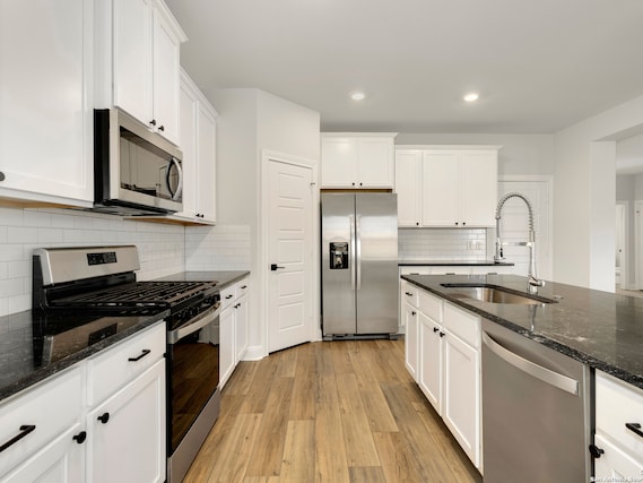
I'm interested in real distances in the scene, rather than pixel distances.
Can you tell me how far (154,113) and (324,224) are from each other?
2.35 metres

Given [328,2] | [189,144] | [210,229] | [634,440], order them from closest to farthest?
[634,440]
[328,2]
[189,144]
[210,229]

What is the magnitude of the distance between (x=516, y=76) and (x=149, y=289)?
145 inches

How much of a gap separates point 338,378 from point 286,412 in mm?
686

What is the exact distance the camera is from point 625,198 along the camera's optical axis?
804 centimetres

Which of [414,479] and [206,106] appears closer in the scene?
[414,479]

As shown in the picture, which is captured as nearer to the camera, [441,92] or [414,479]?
[414,479]

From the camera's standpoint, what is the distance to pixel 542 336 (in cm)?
104

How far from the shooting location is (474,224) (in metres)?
4.50

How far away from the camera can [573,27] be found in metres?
2.46

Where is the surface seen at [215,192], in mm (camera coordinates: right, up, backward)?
(-1071, 491, -3361)

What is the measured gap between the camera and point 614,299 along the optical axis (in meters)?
1.61

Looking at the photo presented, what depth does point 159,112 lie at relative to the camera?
1.89 metres

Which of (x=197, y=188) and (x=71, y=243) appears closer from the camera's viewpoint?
(x=71, y=243)

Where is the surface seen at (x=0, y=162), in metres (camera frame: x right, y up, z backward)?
(-0.97, 0.24, -1.02)

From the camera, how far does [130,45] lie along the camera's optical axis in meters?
1.59

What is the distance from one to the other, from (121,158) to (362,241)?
284 cm

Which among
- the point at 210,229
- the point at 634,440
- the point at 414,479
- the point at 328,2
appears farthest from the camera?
the point at 210,229

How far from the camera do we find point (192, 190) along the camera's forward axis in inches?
108

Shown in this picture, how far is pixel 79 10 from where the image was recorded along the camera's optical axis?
1360 mm

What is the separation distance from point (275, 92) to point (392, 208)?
1856 mm

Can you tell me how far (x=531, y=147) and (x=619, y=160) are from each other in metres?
3.10

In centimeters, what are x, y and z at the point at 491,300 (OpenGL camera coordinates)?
(115, -40, -223)
